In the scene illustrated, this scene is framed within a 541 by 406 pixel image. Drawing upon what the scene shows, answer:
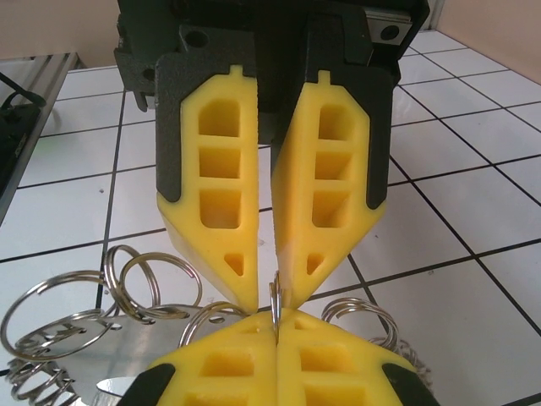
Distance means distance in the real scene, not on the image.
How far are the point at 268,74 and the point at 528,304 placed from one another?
260mm

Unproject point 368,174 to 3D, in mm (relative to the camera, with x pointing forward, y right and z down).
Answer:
(94, 28, -9)

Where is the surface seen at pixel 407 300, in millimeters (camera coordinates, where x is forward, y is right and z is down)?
(248, 103, 70)

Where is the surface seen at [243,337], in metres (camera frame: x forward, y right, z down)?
(0.074, -0.006, 0.029)

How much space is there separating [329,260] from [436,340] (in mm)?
183

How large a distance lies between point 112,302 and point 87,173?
17.3 centimetres

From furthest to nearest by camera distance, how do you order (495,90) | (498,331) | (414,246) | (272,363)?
1. (495,90)
2. (414,246)
3. (498,331)
4. (272,363)

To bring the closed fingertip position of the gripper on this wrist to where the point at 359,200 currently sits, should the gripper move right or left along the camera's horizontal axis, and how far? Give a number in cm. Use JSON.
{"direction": "right", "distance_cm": 2.3}

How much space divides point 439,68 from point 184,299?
1.750 feet

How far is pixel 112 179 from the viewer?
0.354 m

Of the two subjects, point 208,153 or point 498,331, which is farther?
point 498,331

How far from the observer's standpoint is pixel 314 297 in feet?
0.827

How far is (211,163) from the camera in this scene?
91mm

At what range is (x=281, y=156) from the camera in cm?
12.1

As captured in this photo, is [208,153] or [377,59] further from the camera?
[377,59]

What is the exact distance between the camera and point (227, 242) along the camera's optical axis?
0.087m

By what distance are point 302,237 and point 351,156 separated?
0.087 feet

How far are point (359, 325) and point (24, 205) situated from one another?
0.331 metres

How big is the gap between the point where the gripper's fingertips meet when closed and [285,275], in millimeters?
16

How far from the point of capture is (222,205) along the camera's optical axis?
0.092 meters

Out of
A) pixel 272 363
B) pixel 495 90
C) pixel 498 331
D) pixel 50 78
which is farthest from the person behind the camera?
pixel 50 78

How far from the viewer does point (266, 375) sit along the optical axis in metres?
0.060

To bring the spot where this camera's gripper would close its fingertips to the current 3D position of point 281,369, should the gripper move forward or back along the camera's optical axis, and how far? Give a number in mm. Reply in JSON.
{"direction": "back", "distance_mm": 31}

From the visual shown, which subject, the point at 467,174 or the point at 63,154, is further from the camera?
the point at 63,154

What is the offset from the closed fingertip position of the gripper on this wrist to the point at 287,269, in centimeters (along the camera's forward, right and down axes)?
(0.5, 0.3, -1.6)

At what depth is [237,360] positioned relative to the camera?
7.1cm

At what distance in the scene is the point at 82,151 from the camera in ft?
1.282
